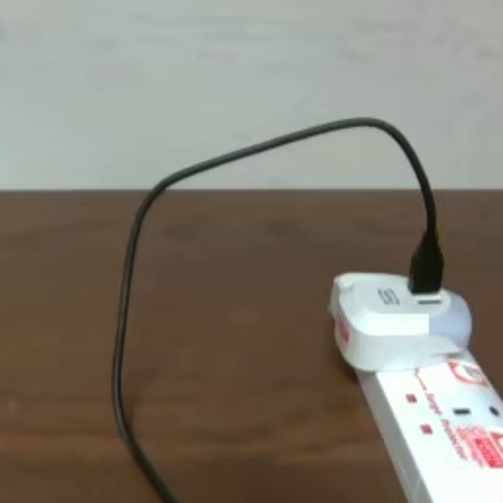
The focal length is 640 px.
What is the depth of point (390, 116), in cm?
58.1
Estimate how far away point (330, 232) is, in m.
0.531
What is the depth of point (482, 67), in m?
0.566
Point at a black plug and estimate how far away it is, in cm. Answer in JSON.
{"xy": [427, 260], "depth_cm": 34.2}
